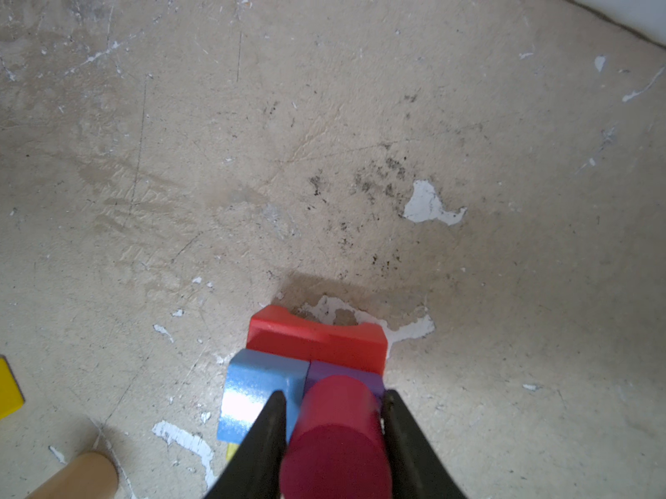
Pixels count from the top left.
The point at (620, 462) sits 14.2 centimeters from the camera.
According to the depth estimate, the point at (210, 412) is 15.3 centimeters from the camera.
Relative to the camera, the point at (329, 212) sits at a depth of 15.0 centimeters.
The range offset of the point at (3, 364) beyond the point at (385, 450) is 8.1 centimeters.
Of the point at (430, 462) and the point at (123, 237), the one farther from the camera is the point at (123, 237).
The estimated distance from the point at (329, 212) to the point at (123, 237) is 11.5 centimeters.
